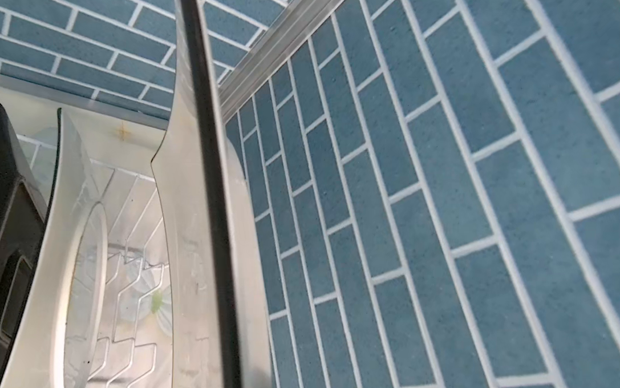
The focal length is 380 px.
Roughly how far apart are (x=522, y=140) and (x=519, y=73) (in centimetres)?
5.1

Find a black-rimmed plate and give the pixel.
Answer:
(191, 224)

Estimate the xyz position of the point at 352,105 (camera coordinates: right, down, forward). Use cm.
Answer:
(4.3, -9.2, 44.9)

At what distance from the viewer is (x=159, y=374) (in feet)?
1.469

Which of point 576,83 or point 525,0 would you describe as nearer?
point 576,83

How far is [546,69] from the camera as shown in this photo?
0.324 meters

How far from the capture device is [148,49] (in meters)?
0.496

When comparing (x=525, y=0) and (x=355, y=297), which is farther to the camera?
(x=355, y=297)

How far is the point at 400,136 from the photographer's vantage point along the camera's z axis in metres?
0.400

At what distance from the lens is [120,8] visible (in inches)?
16.99

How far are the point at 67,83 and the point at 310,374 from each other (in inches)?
19.23

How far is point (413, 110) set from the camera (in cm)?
39.5

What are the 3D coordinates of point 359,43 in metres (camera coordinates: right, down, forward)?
(0.052, -0.159, 0.455)

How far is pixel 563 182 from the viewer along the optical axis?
306 millimetres

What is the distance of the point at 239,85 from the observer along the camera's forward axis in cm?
58.5

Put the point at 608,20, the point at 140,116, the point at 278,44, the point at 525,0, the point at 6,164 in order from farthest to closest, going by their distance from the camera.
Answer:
the point at 140,116
the point at 278,44
the point at 525,0
the point at 608,20
the point at 6,164

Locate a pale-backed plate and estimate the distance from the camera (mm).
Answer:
(26, 342), 199 mm

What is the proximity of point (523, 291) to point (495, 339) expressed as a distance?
1.58 inches

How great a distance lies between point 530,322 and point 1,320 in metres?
0.376
